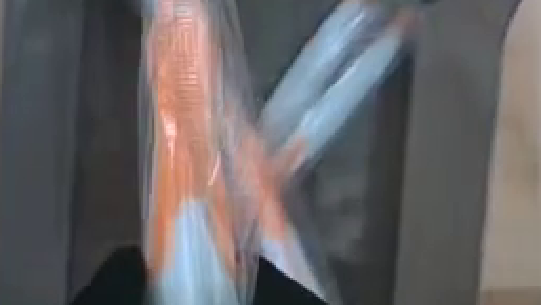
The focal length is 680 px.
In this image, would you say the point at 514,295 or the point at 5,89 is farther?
the point at 514,295

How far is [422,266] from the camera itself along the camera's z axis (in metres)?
0.263

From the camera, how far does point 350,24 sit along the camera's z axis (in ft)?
0.837

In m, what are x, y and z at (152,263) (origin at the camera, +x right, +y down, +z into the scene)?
(-0.016, 0.015, 0.091)

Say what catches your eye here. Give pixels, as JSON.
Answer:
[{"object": "grey tray", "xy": [483, 34]}, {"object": "orange-and-white toothbrush", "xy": [182, 97]}]

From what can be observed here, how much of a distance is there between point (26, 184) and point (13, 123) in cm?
2.3

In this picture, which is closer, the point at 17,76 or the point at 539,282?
the point at 17,76

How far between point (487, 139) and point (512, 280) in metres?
0.052

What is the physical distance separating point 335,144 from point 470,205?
0.173 feet

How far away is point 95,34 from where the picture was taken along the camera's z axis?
24.3 centimetres

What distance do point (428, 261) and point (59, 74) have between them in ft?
0.491

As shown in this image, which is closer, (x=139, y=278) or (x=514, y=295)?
(x=139, y=278)

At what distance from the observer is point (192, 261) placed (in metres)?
0.090

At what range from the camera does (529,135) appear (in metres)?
0.266

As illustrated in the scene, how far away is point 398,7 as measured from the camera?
0.257 metres

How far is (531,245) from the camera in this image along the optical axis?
0.879 feet

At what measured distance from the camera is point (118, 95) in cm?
24.6

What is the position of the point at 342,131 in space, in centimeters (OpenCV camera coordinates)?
(2.4, -0.8, 25.7)
